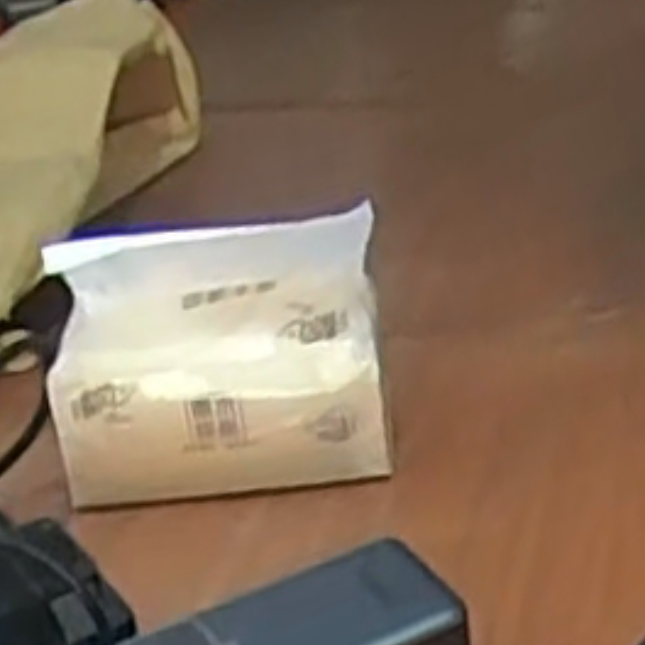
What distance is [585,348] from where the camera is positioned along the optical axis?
669mm

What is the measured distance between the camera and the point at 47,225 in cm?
77.1

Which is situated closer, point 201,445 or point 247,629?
point 247,629

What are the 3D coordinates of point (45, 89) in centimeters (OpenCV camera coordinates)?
(-16.4, -13.9, 84.7)

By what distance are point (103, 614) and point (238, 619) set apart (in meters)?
0.044

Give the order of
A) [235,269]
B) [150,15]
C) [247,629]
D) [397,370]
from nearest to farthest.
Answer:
1. [247,629]
2. [235,269]
3. [397,370]
4. [150,15]

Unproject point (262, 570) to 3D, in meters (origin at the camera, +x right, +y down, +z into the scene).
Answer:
(-0.024, 0.101, 0.574)

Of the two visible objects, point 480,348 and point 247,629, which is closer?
point 247,629

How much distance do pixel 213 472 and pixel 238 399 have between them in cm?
3.5

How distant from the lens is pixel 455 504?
559 millimetres

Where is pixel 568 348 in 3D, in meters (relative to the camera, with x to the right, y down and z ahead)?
(0.120, 0.013, 0.675)

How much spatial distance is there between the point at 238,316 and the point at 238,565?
0.102m

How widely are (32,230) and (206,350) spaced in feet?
0.719

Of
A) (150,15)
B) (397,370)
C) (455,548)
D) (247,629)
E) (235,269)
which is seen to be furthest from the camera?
(150,15)

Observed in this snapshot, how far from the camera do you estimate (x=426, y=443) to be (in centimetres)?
59.6

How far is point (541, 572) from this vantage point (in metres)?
0.530

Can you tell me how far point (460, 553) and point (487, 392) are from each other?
0.121 m

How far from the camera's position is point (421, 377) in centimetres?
65.0

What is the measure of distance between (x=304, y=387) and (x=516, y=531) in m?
0.103

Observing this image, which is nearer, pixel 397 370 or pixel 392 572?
pixel 392 572

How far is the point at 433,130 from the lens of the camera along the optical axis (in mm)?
1054

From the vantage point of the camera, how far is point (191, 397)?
1.857 ft

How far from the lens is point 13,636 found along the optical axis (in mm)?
441
